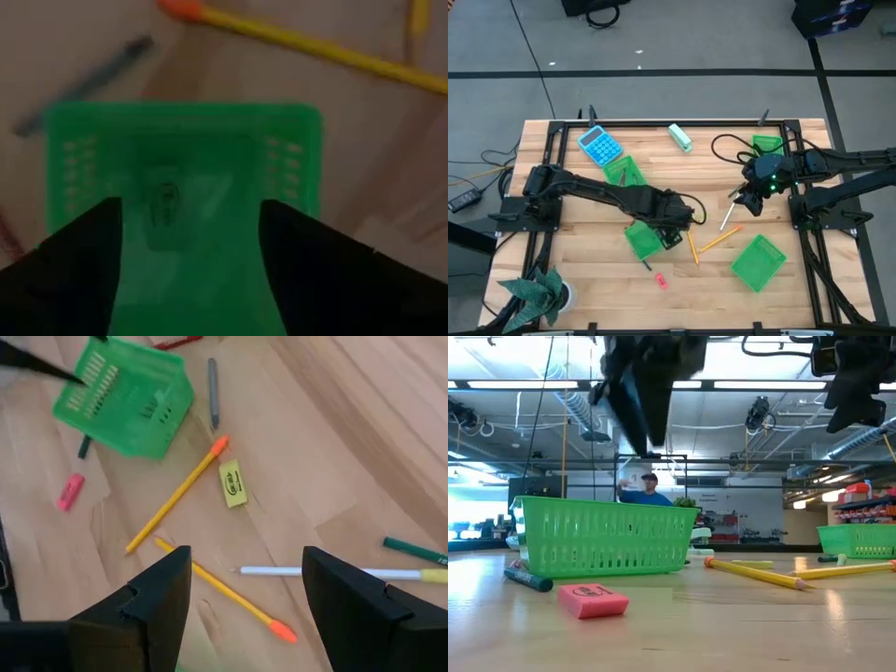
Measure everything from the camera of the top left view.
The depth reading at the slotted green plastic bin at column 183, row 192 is 9 inches.
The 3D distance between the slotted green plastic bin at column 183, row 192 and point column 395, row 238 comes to 5 inches.
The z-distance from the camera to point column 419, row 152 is 10 inches.
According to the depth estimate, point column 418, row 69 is 9 inches from the camera.
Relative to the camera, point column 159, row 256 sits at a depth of 9 inches.
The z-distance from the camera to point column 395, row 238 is 10 inches.
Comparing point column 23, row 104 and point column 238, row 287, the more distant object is point column 238, row 287.
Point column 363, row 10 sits 9 inches from the camera.
